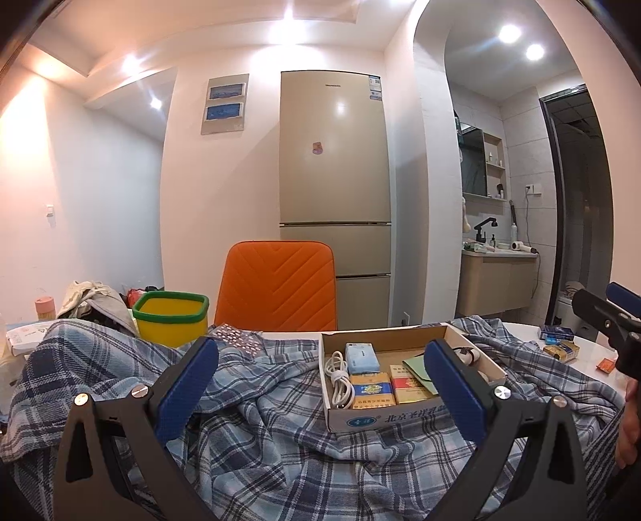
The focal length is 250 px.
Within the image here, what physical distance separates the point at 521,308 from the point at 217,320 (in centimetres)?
225.0

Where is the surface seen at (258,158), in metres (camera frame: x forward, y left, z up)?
(1.476, 0.399, 0.715)

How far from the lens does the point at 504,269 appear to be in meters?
1.273

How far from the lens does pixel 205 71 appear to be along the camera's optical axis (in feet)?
4.250

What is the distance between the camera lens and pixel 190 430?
0.188m

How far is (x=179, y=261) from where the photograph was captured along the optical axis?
5.036 ft

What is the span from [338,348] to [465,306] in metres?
1.324

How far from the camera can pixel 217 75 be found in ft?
4.319

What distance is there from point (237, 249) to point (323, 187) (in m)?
0.514

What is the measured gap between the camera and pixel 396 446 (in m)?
0.183

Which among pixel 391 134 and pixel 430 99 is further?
pixel 391 134

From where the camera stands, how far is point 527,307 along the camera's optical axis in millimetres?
1508

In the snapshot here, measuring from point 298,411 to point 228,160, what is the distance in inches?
62.99

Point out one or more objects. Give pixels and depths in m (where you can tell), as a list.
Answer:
- blue tissue pack (360, 356): 0.338 m
- orange chair (276, 285): 0.703 m
- crumpled blue plaid cloth (280, 433): 0.205 m
- shallow cardboard box (404, 415): 0.219 m
- white cable (338, 378)

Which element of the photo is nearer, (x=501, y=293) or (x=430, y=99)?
(x=430, y=99)

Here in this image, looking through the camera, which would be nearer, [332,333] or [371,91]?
[332,333]

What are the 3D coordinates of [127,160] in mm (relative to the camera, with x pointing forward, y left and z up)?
(2213, 2448, 1370)

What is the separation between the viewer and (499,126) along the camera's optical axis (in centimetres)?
156.0
